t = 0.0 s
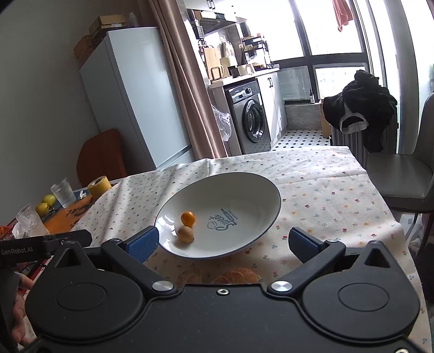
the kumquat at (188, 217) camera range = 0.318 m
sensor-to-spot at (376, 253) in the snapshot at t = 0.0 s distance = 0.067 m
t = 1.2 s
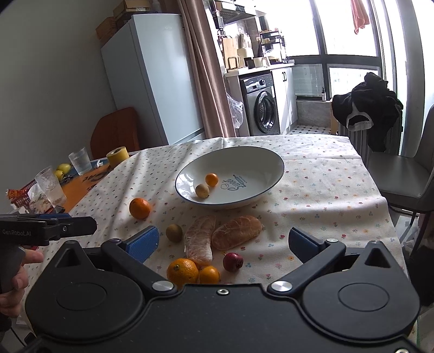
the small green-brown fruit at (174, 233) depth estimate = 0.293 m
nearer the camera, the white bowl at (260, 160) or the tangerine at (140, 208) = the tangerine
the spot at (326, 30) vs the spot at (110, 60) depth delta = 0.730 m
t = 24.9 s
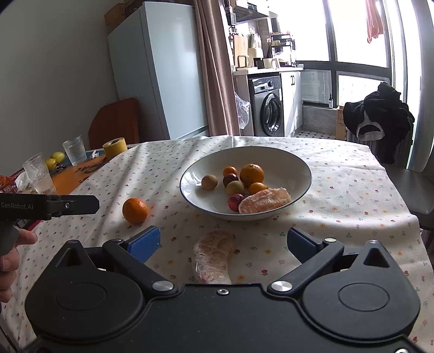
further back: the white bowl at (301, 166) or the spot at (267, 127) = the spot at (267, 127)
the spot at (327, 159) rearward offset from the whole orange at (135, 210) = 0.106 m
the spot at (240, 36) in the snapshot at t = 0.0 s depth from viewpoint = 2.343 m
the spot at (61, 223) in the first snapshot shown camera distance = 0.504 m
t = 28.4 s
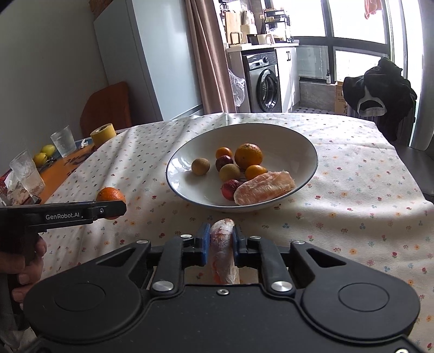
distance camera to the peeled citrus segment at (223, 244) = 0.118 m
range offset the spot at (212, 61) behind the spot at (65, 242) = 0.887 m
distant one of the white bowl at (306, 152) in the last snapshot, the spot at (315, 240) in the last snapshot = the white bowl at (306, 152) in the last snapshot
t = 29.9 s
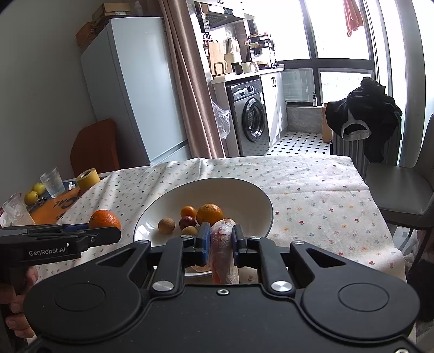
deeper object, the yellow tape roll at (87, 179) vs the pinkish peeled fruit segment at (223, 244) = the yellow tape roll
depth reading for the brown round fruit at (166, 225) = 0.303 m
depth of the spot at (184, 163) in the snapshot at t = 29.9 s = 0.545 m
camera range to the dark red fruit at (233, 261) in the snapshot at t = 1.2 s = 0.228 m
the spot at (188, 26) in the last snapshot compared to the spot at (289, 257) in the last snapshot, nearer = the spot at (289, 257) in the last snapshot
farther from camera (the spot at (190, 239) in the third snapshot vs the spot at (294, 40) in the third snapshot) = the spot at (294, 40) in the third snapshot
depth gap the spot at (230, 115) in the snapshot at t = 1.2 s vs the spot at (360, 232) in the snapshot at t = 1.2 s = 1.225 m
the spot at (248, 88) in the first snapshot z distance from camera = 1.835 m
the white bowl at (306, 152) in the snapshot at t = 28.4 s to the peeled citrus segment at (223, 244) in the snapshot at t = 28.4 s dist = 0.201 m
